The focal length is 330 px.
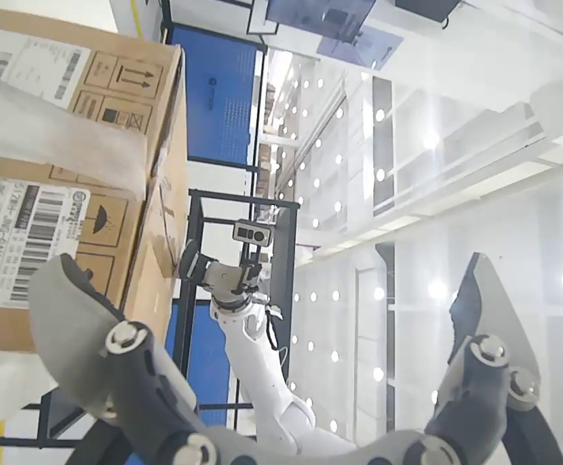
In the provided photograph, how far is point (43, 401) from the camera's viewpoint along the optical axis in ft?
3.028

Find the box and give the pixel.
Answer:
(34, 150)

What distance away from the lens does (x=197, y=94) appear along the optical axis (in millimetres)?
3614

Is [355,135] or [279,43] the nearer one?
[279,43]

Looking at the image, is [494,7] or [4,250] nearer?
[4,250]

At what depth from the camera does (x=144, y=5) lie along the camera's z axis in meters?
2.912

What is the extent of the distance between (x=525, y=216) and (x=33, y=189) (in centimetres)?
670.2

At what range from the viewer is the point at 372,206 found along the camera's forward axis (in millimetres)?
5771

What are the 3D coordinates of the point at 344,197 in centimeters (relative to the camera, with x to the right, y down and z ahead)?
(116.2, -65.3, 596.9)

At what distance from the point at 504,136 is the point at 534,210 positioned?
4.789 ft

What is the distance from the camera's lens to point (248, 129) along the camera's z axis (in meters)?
3.658

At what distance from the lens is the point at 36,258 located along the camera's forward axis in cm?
19.1

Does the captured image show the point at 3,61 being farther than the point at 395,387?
No

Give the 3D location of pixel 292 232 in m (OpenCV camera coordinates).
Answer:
(0.038, 0.000, 1.150)

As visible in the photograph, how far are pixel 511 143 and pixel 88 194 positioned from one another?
6391 millimetres

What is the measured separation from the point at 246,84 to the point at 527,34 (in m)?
3.563

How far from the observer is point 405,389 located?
5.169 m

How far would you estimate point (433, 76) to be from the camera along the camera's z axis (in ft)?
13.351
